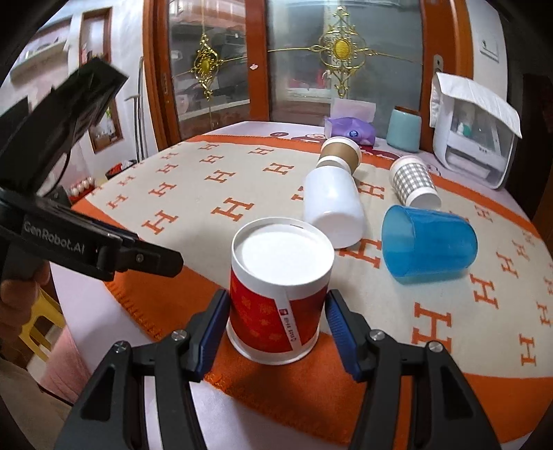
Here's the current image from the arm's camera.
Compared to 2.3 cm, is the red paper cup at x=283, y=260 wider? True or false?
true
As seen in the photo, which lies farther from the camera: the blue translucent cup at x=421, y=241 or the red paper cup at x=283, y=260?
the blue translucent cup
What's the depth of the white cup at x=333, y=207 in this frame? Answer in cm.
18.8 cm
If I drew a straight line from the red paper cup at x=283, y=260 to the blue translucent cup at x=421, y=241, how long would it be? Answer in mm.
123 mm
